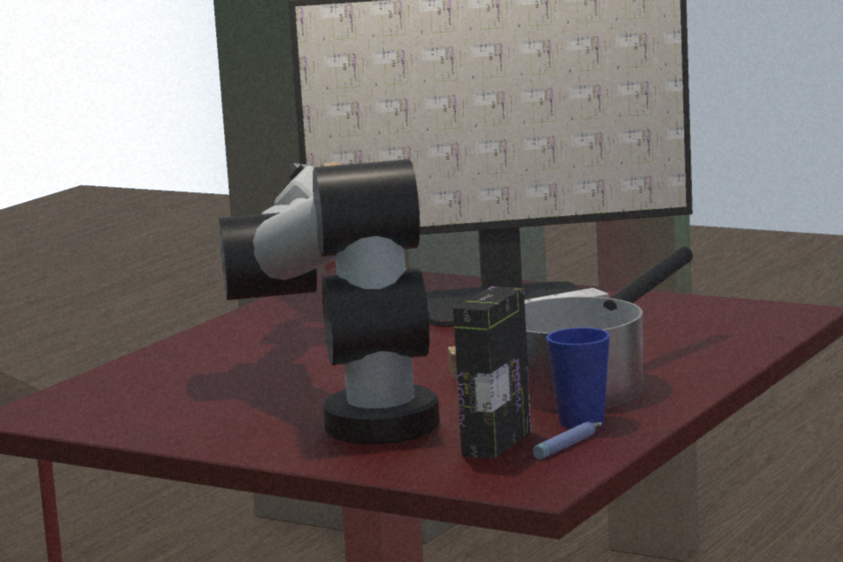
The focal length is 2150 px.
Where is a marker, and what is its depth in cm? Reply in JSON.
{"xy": [565, 440], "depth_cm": 235.8}
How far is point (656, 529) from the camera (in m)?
4.351
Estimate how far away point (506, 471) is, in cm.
230.2
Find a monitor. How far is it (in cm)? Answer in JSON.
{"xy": [502, 113], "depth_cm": 291.7}
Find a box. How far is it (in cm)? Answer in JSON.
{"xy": [492, 371], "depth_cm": 232.8}
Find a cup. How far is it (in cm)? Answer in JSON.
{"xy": [580, 373], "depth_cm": 240.8}
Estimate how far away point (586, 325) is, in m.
2.637
